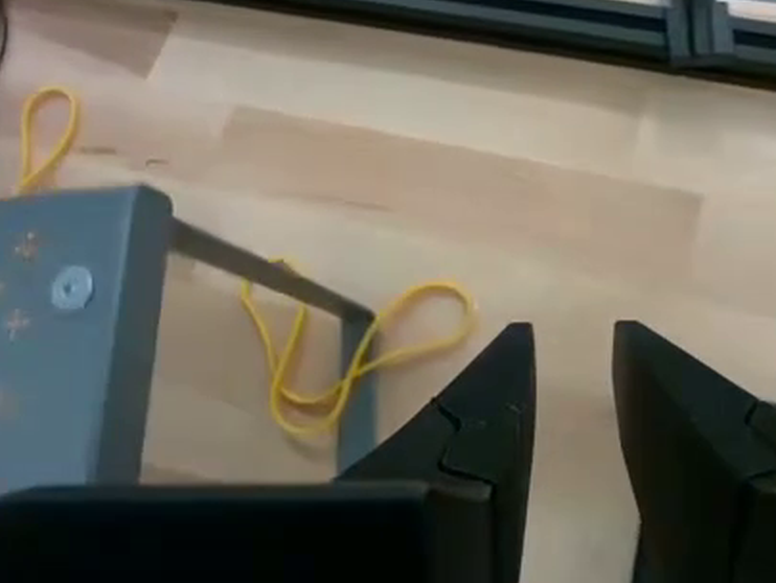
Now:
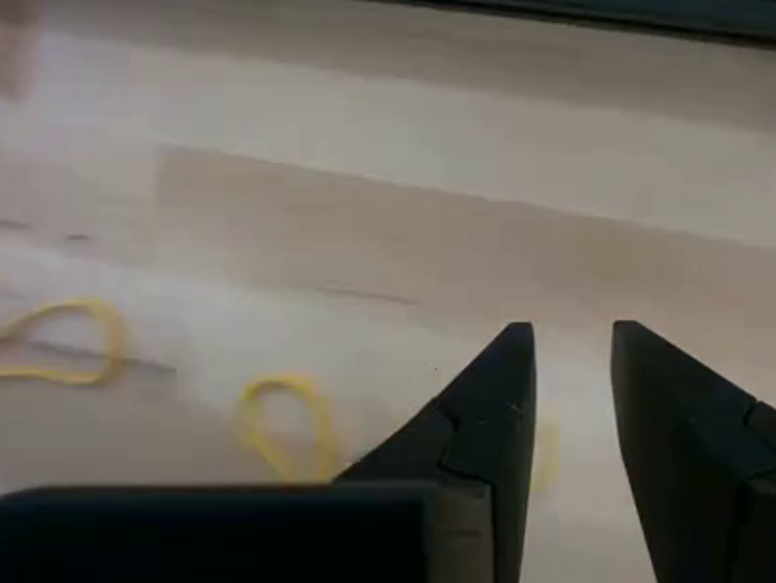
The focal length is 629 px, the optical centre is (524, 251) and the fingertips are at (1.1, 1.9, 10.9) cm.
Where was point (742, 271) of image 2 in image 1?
[615, 195]
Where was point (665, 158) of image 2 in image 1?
[566, 124]
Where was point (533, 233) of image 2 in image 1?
[481, 168]
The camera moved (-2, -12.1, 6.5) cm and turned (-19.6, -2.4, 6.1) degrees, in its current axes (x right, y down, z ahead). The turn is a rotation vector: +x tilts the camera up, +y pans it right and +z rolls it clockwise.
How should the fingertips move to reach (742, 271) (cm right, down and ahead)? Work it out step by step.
Match in image 1: (615, 195)
Lens distortion: small
Without the rotation = (615, 195) rotated by (19.6, 2.4, -6.1) degrees = (633, -52)
Disparity in y = -52 − 271 = -323 px
Pixels from centre = -52 − 251 = -303 px
Depth = (focal length × move down − pixels from centre × move ahead) / disparity = (629 × (-12.1) − (-303) × 6.5) / (-323) = (-7610.9 − (-1969.5)) / (-323) = -5641.4 / (-323) = 17.5 cm
Right of the camera = (x − centre x) × depth / focal length = (742 − 524) × 17.5 / 629 = 6.1 cm
Down from the camera = (y − centre y) × depth / focal length = (271 − 251) × 17.5 / 629 = 0.6 cm
Offset = (right, down, depth) − fingertips = (6.1, 0.6, 17.5) − (1.1, 1.9, 10.9) = (5.0, -1.3, 6.6) cm
Between the fingers? no
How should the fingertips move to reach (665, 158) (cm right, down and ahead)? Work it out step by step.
Match in image 1: (566, 124)
Lens distortion: small
Without the rotation = (566, 124) rotated by (19.6, 2.4, -6.1) degrees = (572, -134)
Disparity in y = -134 − 158 = -292 px
Pixels from centre = -134 − 251 = -385 px
Depth = (focal length × move down − pixels from centre × move ahead) / disparity = (629 × (-12.1) − (-385) × 6.5) / (-292) = (-7610.9 − (-2502.5)) / (-292) = -5108.4 / (-292) = 17.5 cm
Right of the camera = (x − centre x) × depth / focal length = (665 − 524) × 17.5 / 629 = 3.9 cm
Down from the camera = (y − centre y) × depth / focal length = (158 − 251) × 17.5 / 629 = -2.6 cm
Offset = (right, down, depth) − fingertips = (3.9, -2.6, 17.5) − (1.1, 1.9, 10.9) = (2.8, -4.5, 6.6) cm
Between the fingers? no
